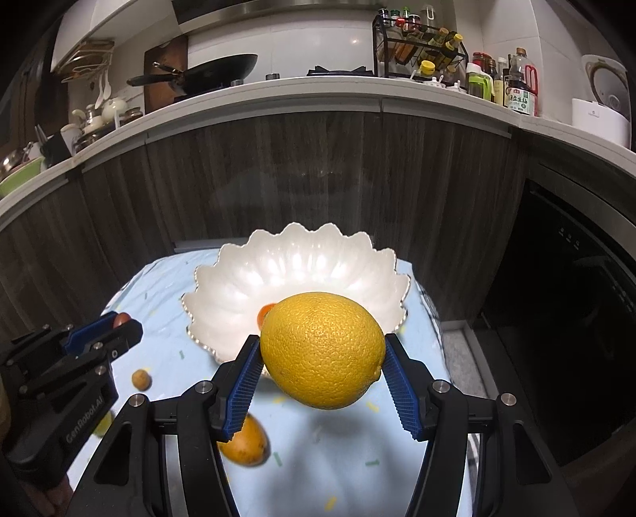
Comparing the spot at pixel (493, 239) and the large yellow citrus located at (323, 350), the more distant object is the spot at pixel (493, 239).
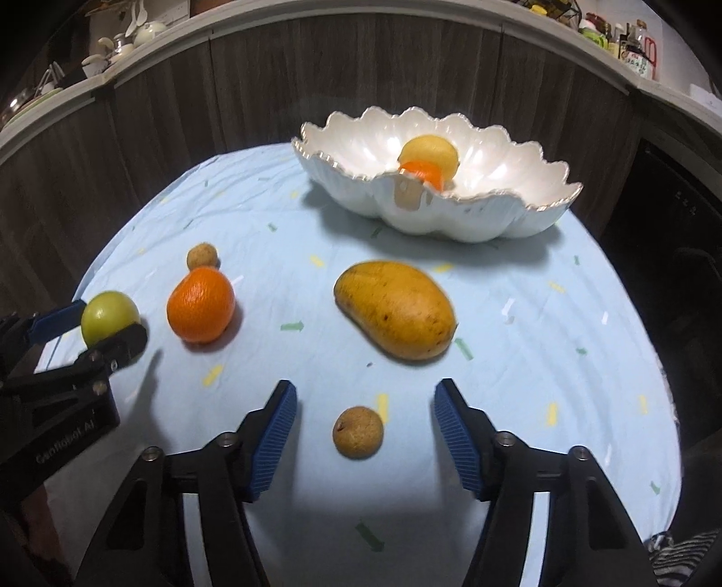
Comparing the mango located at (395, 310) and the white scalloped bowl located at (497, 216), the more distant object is the white scalloped bowl.
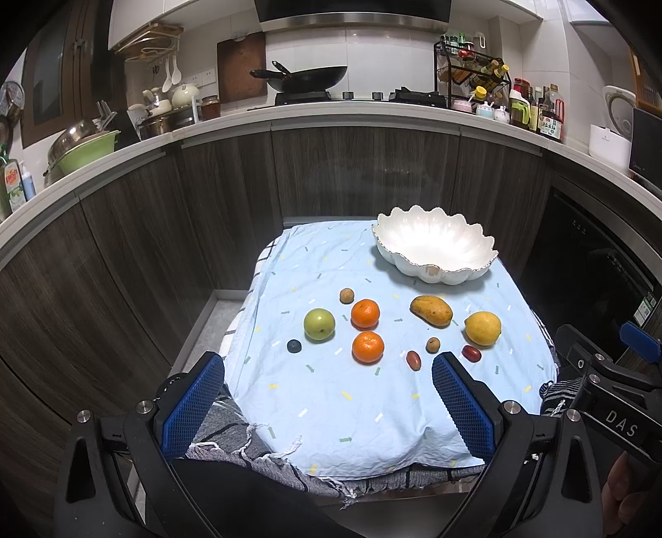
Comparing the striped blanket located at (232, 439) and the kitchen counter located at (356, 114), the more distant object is the kitchen counter.
